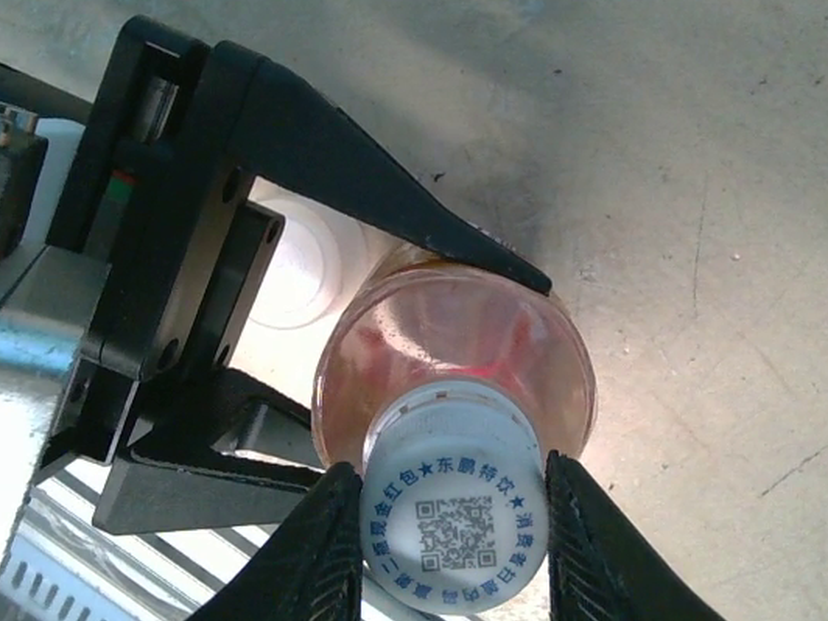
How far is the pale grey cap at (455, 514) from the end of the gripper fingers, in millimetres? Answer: 5 millimetres
